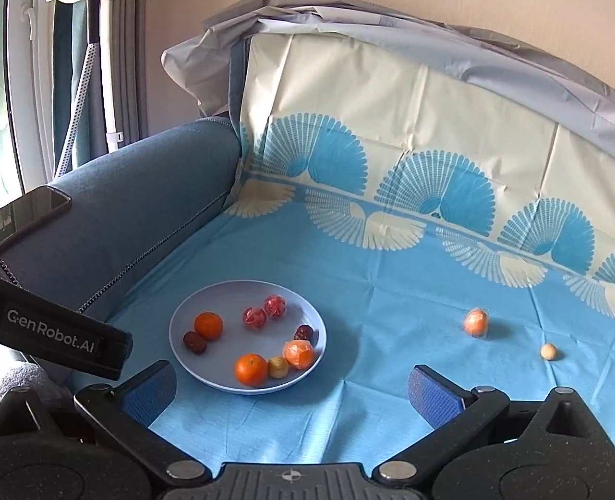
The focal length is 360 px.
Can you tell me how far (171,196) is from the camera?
577mm

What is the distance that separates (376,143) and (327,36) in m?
0.268

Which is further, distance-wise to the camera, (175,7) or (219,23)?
(175,7)

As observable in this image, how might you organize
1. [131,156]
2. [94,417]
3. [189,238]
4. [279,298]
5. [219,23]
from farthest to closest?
[219,23] → [189,238] → [131,156] → [279,298] → [94,417]

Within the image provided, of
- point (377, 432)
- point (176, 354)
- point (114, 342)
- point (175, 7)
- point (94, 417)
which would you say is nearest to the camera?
point (94, 417)

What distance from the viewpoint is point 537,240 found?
0.708 meters

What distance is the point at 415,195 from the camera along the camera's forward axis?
0.758 meters

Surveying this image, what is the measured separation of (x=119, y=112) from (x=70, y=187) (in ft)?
1.713

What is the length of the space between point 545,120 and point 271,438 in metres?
0.797

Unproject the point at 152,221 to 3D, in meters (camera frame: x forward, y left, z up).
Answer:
(0.532, 0.243, 0.048)

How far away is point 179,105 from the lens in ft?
3.425

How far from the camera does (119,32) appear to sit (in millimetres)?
811

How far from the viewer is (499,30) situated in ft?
2.226

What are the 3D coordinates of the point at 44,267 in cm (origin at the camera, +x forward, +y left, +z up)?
(33.5, 30.3, -1.3)

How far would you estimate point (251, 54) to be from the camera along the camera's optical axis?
74.7cm

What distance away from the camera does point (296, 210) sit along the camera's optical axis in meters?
0.768

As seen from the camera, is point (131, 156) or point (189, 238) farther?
point (189, 238)

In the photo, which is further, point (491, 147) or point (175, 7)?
point (175, 7)

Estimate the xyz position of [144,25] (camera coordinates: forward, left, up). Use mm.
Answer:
(917, 515, 746)

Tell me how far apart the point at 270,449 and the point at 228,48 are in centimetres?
82.0

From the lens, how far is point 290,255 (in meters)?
0.635

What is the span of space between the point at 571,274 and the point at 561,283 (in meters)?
0.075

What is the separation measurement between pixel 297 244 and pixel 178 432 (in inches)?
16.27
